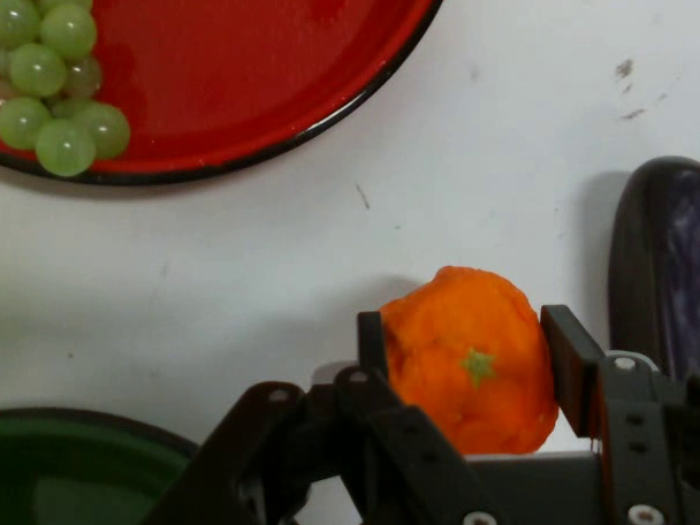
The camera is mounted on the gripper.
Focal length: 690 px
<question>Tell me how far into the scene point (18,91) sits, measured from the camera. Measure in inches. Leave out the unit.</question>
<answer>9</answer>
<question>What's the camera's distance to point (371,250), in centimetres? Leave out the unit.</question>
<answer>25</answer>
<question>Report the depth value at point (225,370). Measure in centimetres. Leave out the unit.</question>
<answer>24</answer>
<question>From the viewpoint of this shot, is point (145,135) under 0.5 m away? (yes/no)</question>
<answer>yes</answer>
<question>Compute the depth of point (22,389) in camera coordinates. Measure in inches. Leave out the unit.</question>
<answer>9</answer>
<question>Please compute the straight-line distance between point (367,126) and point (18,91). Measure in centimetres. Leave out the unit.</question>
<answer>12</answer>
